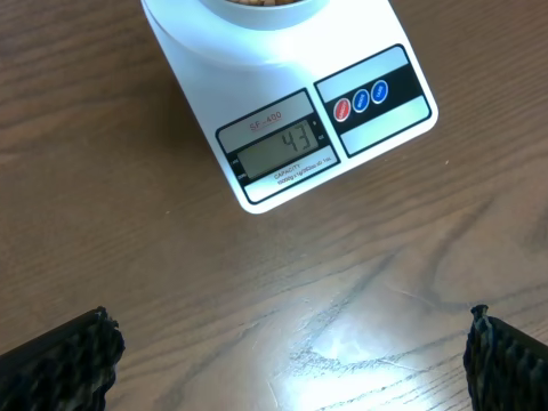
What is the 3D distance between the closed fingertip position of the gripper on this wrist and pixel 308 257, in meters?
0.168

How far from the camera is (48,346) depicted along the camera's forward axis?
7.6 cm

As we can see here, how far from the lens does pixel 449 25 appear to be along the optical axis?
269 mm

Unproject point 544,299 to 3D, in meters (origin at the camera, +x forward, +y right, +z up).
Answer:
(0.259, 0.199, -0.070)

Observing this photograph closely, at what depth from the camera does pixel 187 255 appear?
0.262 m

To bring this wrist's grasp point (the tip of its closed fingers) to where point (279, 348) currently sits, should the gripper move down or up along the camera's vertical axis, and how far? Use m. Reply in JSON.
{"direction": "down", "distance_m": 0.066}

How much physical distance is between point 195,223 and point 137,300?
0.066 m

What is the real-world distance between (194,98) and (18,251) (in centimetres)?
16.1

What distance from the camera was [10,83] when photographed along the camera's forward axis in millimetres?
269

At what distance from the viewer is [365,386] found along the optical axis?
0.843 ft

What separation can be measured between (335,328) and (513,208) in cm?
15.8

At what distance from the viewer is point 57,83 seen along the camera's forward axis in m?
0.269

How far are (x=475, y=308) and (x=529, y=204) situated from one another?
8.9cm

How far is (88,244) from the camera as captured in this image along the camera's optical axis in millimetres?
263

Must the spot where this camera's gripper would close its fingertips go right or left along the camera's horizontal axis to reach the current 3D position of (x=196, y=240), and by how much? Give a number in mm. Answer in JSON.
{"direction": "left", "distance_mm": 58}

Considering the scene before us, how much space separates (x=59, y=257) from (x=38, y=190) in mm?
49

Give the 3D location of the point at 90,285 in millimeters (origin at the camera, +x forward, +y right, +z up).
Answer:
(261, -125, -55)

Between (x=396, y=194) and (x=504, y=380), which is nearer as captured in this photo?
(x=504, y=380)

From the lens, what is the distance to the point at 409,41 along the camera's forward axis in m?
0.269

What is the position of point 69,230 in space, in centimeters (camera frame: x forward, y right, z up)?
(26.3, -14.1, -1.7)

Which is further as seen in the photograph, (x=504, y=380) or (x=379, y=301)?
(x=379, y=301)

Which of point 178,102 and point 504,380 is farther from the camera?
point 178,102

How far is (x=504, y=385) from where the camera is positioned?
0.080 m

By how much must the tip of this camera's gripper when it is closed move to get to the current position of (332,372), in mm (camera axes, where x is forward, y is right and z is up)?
(162, 37, -84)

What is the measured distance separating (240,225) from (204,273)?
0.135 ft
